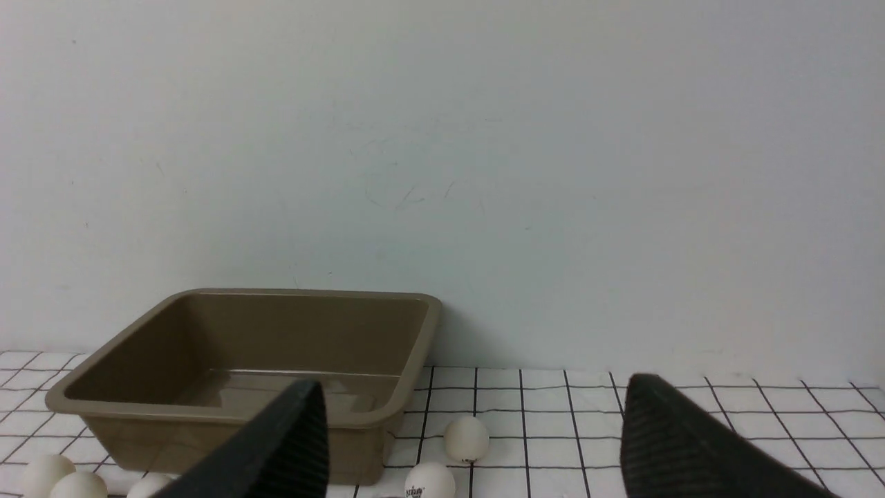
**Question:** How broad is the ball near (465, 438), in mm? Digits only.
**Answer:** 39

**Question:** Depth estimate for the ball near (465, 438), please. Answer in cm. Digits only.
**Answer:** 53.9

